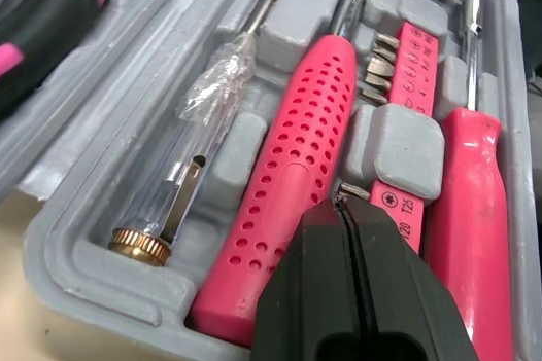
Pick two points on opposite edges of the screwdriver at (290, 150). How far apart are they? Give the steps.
Real span ≈ 2.0 cm
Opposite edges: (266, 140), (334, 169)
Apparent span = √((334 − 266)² + (169 − 140)²) = 74 px
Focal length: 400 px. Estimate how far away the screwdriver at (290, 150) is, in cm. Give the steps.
Depth = focal length × real span / apparent span = 400 × 2.0 / 74 = 10.8 cm
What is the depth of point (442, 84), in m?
0.141
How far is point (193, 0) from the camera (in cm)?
12.0
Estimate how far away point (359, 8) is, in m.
0.152
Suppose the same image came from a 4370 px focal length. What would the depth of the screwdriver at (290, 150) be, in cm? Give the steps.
Depth = focal length × real span / apparent span = 4370 × 2.0 / 74 = 118.1 cm
